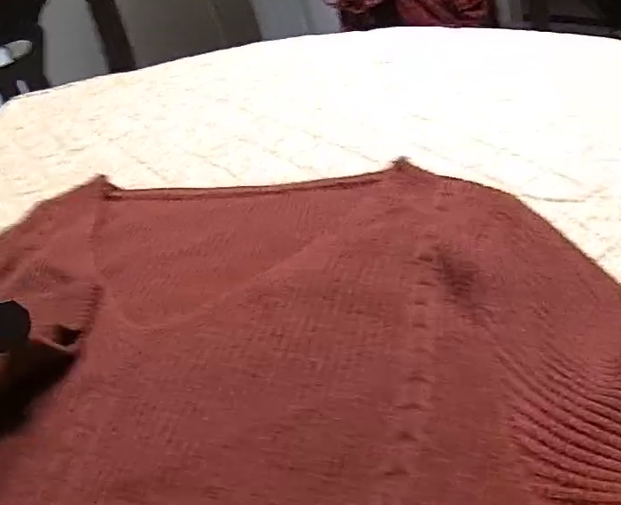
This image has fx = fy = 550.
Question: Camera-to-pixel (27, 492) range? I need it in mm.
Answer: 164 mm

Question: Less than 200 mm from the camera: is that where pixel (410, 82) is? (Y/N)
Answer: N

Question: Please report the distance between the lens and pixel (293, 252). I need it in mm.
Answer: 246 mm

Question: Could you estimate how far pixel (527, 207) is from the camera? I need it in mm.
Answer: 235 mm

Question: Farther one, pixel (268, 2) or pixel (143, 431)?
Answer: pixel (268, 2)

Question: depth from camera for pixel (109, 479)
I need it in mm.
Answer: 164 mm

